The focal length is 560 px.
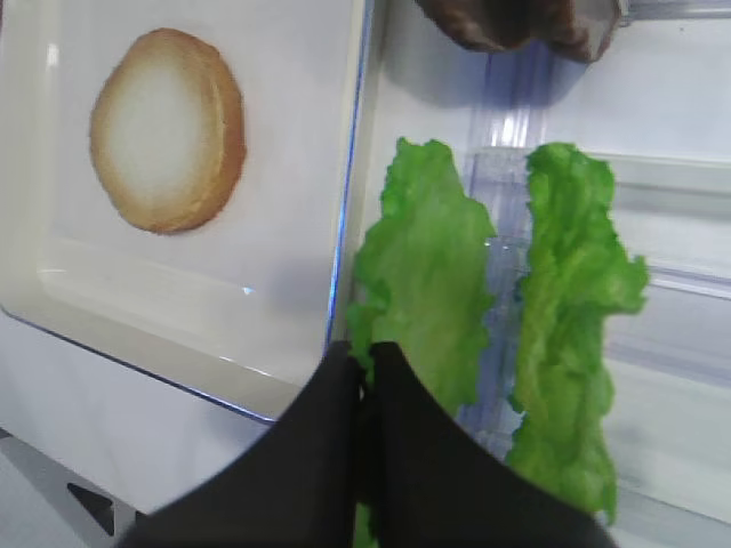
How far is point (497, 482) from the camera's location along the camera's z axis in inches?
2.62

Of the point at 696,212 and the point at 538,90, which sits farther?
the point at 538,90

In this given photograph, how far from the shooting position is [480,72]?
21.1 cm

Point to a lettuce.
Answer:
(424, 275)

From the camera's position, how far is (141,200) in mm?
279

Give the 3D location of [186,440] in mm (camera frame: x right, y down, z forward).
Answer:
(-97, 98, 299)

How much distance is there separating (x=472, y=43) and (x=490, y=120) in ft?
0.190

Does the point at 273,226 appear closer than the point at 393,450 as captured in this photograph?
No

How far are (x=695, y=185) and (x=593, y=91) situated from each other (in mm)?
45

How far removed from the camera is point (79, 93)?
12.86 inches

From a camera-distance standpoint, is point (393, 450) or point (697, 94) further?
point (697, 94)

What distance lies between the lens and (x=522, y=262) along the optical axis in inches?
8.06

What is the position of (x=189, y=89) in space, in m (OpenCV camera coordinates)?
(-0.084, -0.078, 0.261)

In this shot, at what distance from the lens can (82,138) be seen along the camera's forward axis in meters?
0.327

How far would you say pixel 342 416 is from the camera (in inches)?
3.40

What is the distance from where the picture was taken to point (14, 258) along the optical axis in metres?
0.350

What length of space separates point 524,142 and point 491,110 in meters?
0.018

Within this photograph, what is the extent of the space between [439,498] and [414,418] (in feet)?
0.075
